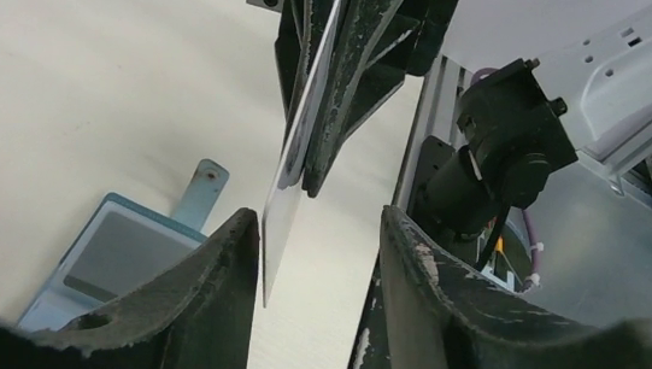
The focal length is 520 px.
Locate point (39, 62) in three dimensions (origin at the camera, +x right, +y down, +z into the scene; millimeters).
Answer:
(-210, -90, 374)

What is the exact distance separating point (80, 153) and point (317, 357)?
20.5 centimetres

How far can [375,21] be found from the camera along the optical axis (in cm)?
14.4

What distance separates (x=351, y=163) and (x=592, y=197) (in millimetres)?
358

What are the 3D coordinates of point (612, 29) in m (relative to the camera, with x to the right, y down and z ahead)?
(0.205, -0.111, 0.365)

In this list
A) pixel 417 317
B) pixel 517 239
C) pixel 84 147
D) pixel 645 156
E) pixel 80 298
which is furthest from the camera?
pixel 645 156

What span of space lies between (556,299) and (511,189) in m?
0.160

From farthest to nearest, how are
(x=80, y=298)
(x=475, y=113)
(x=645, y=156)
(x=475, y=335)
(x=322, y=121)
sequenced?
(x=645, y=156) > (x=475, y=113) > (x=80, y=298) > (x=322, y=121) > (x=475, y=335)

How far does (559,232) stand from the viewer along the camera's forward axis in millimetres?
562

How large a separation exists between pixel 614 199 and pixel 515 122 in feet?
1.281

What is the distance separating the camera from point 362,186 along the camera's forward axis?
1.506 ft

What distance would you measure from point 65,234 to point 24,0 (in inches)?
8.61

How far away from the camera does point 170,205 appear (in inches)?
13.95

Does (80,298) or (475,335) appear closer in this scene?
(475,335)

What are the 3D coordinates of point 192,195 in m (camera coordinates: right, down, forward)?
(-0.089, 0.007, 0.348)

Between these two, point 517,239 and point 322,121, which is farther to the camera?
point 517,239

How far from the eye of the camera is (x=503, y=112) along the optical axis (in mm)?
380

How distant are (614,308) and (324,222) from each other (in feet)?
1.052

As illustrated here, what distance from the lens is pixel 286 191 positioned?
146 mm

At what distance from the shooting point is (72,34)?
407 millimetres

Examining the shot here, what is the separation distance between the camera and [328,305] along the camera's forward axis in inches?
14.38

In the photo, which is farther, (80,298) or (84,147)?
(84,147)

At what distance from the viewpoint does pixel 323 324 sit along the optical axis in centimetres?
35.5
